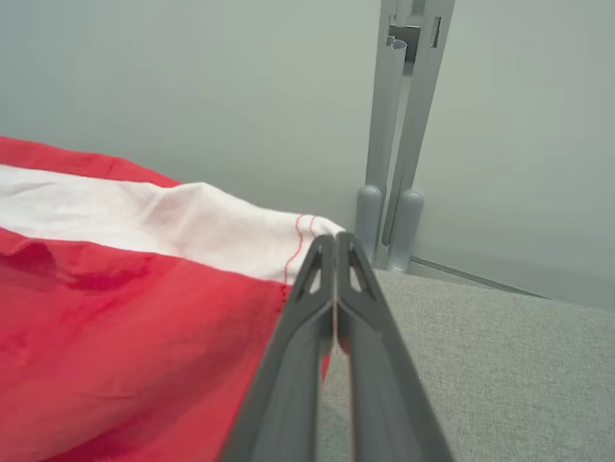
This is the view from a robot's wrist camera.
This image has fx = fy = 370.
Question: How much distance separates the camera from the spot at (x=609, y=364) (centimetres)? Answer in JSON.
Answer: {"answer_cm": 28.7}

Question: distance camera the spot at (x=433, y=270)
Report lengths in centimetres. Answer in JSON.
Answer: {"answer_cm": 72.3}

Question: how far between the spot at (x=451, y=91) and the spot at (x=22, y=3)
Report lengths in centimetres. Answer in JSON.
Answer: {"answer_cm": 61.9}

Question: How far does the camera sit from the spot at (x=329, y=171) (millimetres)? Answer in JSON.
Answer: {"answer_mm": 612}

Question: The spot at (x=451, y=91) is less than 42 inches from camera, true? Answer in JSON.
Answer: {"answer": true}

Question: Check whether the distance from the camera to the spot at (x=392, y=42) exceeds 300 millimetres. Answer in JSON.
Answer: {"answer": true}

